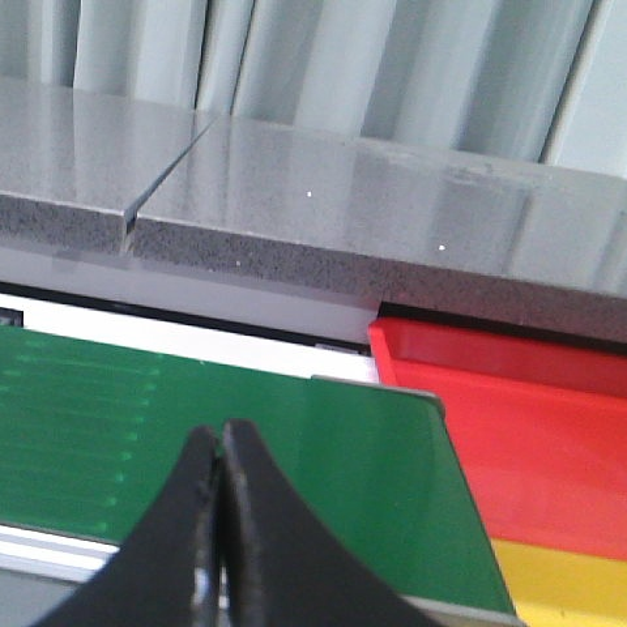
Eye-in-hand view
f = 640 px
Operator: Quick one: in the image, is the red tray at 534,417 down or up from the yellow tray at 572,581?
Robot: Up.
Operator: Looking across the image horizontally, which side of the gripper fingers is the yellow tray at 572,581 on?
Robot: Right.
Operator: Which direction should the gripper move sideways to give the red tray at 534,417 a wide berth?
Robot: Left.
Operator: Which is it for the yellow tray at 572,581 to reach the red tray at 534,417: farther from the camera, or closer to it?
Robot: Farther.
